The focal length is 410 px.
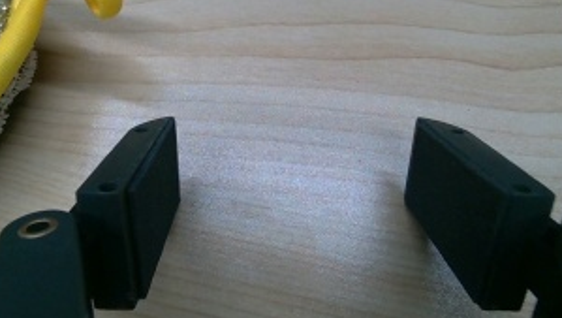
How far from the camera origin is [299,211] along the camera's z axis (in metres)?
0.11

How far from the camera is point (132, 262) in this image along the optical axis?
0.223 feet

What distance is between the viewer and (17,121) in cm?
11.6

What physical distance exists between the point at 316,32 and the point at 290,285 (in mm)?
80

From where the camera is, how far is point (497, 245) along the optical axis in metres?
0.07

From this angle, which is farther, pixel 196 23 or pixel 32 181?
pixel 196 23

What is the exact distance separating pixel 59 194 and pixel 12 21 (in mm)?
47

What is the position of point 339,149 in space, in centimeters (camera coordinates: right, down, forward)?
(1.6, -0.3, 11.6)

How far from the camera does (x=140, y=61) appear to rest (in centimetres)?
12.6

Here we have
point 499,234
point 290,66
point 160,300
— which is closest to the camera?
point 499,234

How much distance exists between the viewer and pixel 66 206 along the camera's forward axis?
0.11 m

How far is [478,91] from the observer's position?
0.13 m

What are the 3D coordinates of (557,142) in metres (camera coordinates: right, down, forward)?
(0.079, -0.005, 0.120)

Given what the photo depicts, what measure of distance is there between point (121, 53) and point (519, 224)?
4.57 inches

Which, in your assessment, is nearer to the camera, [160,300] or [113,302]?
[113,302]

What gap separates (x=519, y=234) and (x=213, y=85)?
88 mm

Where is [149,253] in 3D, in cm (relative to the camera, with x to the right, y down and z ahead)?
(-2.4, 1.7, 7.4)

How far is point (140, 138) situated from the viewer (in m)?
0.08

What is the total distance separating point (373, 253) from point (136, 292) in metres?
0.06

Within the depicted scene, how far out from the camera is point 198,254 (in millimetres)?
103

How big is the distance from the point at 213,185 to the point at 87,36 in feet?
0.23

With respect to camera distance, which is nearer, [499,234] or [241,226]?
[499,234]

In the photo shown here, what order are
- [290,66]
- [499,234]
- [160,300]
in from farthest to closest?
[290,66], [160,300], [499,234]
